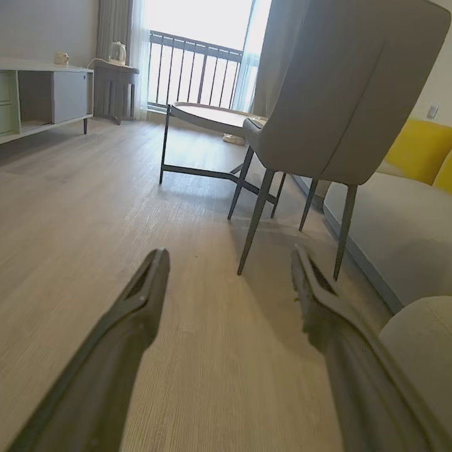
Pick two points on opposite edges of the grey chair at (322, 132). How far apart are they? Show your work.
Physical size ≈ 39.0 cm
Edge pixels: (273, 110), (381, 159)
Size in the image = sqrt((381 - 273)^2 + (159 - 110)^2) = 119 px
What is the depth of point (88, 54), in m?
3.045
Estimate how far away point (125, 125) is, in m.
3.176
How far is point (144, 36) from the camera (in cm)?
324.3
